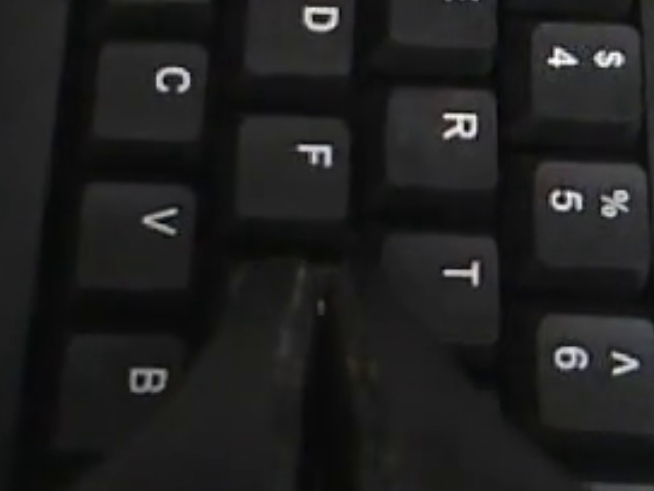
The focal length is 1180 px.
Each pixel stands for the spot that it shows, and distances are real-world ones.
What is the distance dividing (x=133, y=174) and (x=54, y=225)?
12 mm

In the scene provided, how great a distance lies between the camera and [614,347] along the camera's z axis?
0.481 ft

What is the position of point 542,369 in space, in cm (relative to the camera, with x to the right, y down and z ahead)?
(2.6, 1.4, 14.6)

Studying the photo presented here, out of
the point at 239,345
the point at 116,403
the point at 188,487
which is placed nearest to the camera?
the point at 188,487

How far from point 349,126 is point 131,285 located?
0.034 meters

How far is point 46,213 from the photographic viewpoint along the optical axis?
15.0cm

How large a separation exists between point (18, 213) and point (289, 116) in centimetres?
3.6

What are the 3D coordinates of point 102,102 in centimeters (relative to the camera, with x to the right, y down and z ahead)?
(-2.9, -1.8, 15.1)

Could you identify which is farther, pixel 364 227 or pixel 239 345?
pixel 364 227

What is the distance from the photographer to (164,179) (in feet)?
0.497

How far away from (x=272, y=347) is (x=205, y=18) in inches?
2.78

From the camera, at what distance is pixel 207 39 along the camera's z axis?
0.155 meters

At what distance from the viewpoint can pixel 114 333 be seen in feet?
0.483

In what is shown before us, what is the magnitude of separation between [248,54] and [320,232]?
0.083ft

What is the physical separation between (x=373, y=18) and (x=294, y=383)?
0.249 feet

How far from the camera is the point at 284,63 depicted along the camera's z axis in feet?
0.502

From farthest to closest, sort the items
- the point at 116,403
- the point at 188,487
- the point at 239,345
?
the point at 116,403, the point at 239,345, the point at 188,487

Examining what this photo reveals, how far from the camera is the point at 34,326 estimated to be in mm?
147

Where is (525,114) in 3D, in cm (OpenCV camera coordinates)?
(2.6, -1.7, 15.3)

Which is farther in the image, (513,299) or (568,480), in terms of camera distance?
(513,299)

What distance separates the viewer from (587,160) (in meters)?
0.153

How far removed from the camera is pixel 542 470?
0.266 feet

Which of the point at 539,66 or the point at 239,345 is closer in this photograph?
the point at 239,345
